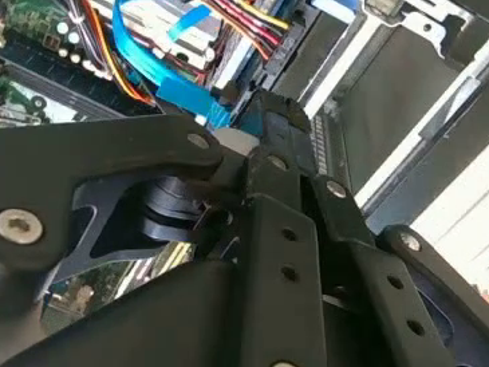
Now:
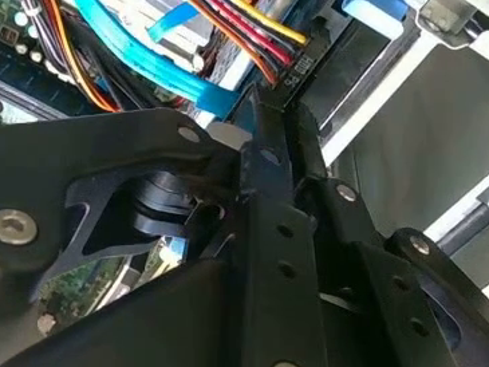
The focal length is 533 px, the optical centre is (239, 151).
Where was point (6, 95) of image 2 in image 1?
[50, 93]
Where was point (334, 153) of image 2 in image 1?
[313, 110]
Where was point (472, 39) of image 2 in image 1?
[403, 19]
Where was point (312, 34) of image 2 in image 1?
[293, 22]
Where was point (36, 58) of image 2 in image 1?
[75, 59]
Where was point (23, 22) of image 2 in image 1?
[64, 30]
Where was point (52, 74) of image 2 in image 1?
[90, 72]
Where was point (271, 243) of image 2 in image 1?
on the gripper
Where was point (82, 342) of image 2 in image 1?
on the gripper
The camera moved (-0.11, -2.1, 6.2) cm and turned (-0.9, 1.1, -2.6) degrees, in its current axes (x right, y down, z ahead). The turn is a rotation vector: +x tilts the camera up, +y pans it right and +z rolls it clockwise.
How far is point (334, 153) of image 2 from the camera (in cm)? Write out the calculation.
Same point in image 1: (313, 110)
Lens distortion: small
Corrected for the turn = (313, 110) rotated by (0.9, -1.1, 2.6) degrees = (305, 105)
Parallax in y = 105 − 153 = -48 px
Pixels from centre = 105 − 151 = -46 px
Depth = (focal length × move down − pixels from centre × move ahead) ÷ parallax = (533 × (-2.1) − (-46) × 6.2) ÷ (-48) = (-1119.3 − (-285.2)) ÷ (-48) = -834.1 ÷ (-48) = 17.4 cm
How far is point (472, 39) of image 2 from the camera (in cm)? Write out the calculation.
Same point in image 1: (403, 19)
Lens distortion: small
Corrected for the turn = (403, 19) rotated by (0.9, -1.1, 2.6) degrees = (398, 18)
Parallax in x = 398 − 472 = -74 px
Pixels from centre = 398 − 239 = 159 px
Depth = (focal length × move right − pixels from centre × move ahead) ÷ parallax = (533 × (-0.11) − 159 × 6.2) ÷ (-74) = (-58.63 − 985.8) ÷ (-74) = -1044.43 ÷ (-74) = 14.1 cm
